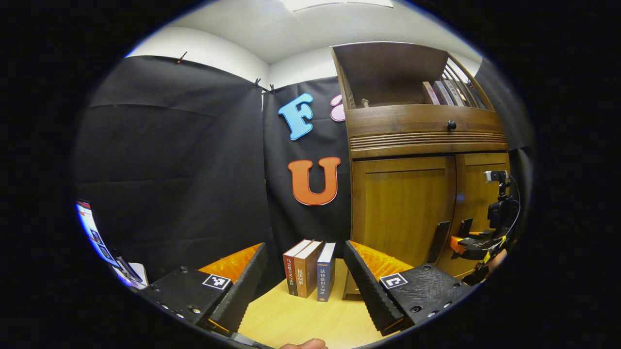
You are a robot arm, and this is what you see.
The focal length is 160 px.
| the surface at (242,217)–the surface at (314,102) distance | 89.0 cm. |
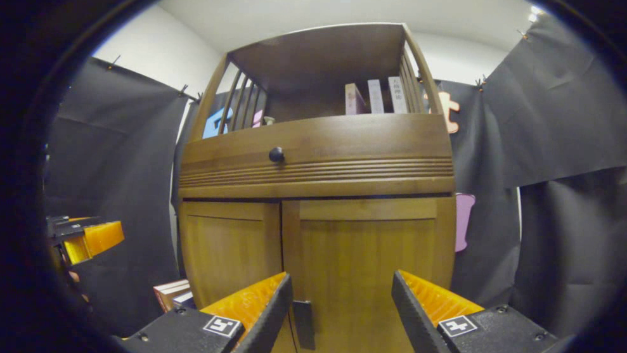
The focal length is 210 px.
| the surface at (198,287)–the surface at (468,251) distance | 102.4 cm. |
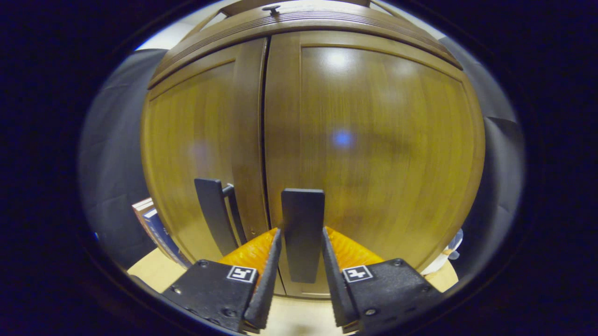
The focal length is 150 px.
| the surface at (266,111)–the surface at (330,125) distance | 5.8 cm. |
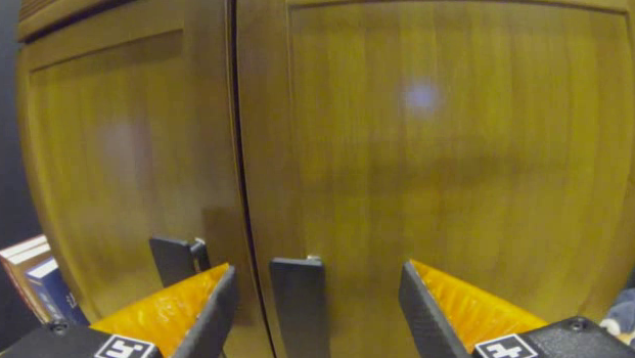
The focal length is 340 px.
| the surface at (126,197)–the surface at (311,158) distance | 14.9 cm. |
